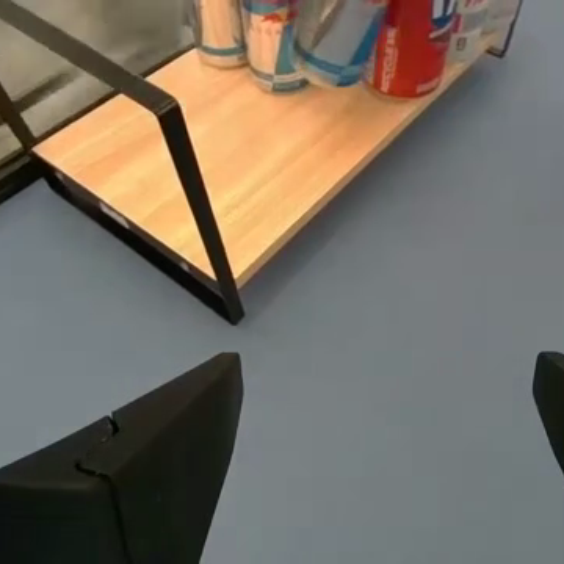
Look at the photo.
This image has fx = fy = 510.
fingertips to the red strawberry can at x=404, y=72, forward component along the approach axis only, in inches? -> 12.4 inches in the pointing direction.
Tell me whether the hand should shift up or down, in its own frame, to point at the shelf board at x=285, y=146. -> To aim directly at the shelf board at x=285, y=146, the end effector must shift, in its own frame, up.
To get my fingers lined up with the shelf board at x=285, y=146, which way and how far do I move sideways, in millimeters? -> Maybe 51 millimeters to the left.
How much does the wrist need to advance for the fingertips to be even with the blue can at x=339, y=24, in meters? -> 0.275 meters ahead.
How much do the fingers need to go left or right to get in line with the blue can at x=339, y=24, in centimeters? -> My estimate is 1.3 centimeters to the left.
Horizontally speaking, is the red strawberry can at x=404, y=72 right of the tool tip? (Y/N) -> Y
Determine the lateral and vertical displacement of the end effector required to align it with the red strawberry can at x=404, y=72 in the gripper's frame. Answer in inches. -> Go 1.4 inches to the right and 3.0 inches up.
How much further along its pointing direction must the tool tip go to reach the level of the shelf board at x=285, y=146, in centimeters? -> That'd be 28.0 centimeters.
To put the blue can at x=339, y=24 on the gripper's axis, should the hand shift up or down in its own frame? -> To aim directly at the blue can at x=339, y=24, the end effector must shift, in its own frame, up.
